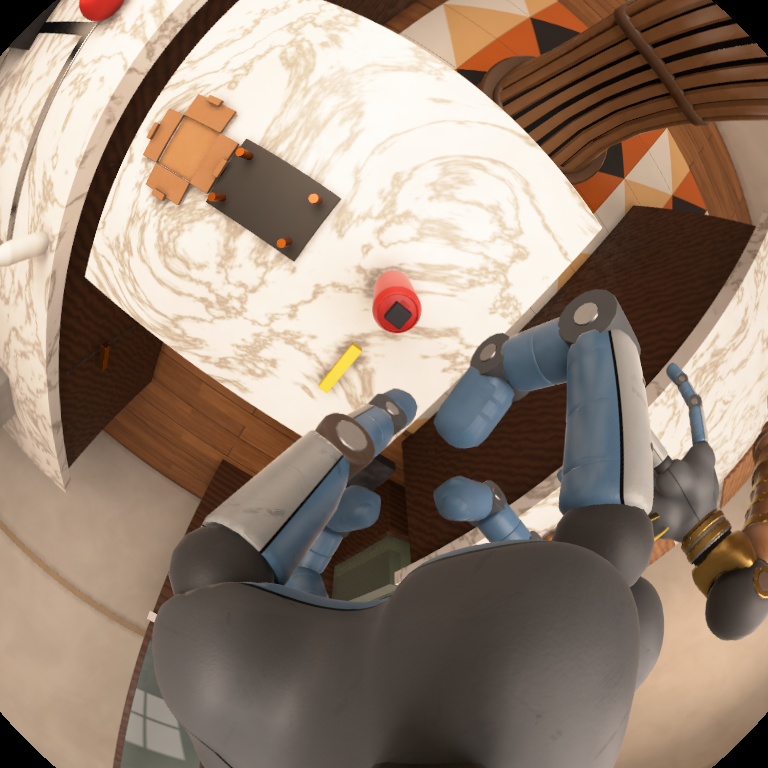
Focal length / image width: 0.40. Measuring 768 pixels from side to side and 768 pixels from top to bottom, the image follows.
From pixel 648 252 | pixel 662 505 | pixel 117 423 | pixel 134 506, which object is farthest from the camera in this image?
pixel 117 423

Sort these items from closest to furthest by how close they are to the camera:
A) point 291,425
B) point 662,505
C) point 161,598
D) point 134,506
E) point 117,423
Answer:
point 662,505 < point 291,425 < point 161,598 < point 134,506 < point 117,423

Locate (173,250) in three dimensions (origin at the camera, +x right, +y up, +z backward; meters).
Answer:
(-0.425, 0.269, -0.471)

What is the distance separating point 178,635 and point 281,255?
561mm

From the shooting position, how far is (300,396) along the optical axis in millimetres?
643

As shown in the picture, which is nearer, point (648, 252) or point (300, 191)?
point (300, 191)

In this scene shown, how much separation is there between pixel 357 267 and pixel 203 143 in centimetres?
40.0

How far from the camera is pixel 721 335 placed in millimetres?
509

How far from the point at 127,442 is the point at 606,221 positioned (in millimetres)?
3672

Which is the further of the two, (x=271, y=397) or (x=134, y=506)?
(x=134, y=506)

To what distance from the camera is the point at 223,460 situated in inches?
75.60

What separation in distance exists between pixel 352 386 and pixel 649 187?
77.37 inches

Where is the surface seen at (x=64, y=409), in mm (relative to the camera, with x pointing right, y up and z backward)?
(-1248, -100, -714)

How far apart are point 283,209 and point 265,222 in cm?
4.0

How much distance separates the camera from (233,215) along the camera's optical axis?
0.44 metres

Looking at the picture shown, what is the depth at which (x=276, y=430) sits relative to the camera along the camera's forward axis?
5.876ft

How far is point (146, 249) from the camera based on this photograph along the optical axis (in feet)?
1.51

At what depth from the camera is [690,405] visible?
0.24 metres

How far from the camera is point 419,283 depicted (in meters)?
0.53

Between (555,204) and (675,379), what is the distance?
37.6 centimetres

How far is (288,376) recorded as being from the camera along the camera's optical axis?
61.8 centimetres

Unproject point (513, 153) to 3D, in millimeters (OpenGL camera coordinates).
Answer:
(230, 409, -397)

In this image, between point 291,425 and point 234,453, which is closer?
point 291,425
